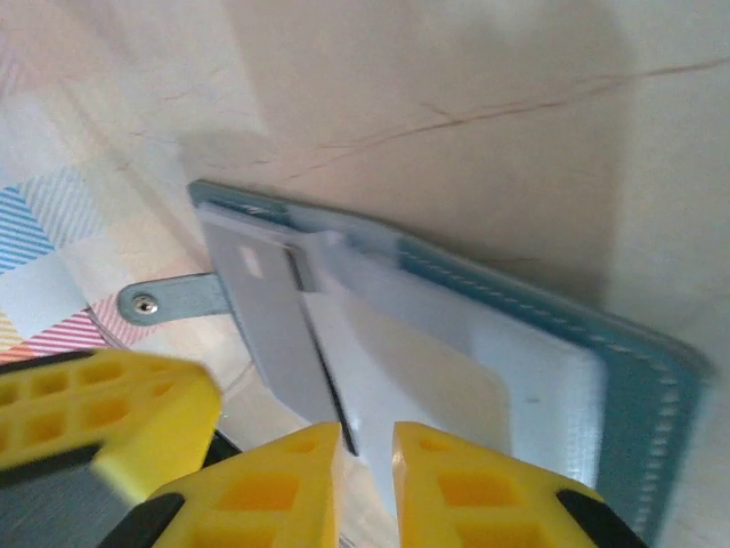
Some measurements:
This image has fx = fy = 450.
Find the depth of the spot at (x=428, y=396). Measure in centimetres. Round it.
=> About 11 centimetres.
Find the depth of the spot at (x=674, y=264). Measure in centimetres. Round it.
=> About 7 centimetres.
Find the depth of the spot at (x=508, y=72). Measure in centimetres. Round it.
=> About 7 centimetres.
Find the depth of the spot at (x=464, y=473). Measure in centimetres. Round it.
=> About 7 centimetres.
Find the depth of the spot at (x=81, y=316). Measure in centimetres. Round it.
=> About 58 centimetres.
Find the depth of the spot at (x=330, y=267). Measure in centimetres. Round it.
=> About 11 centimetres.
